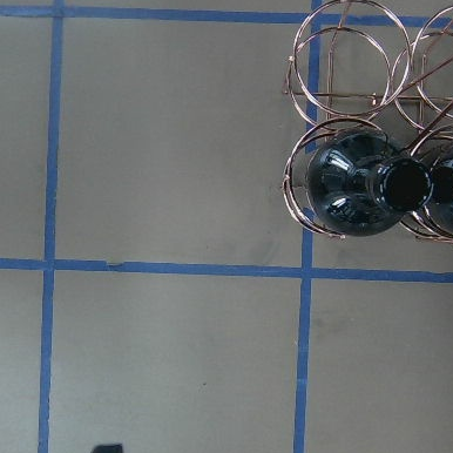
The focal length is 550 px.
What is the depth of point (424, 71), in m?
0.511
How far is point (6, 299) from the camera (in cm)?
52.0
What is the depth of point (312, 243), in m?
0.516
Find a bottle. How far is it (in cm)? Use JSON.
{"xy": [373, 178], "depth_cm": 27.3}
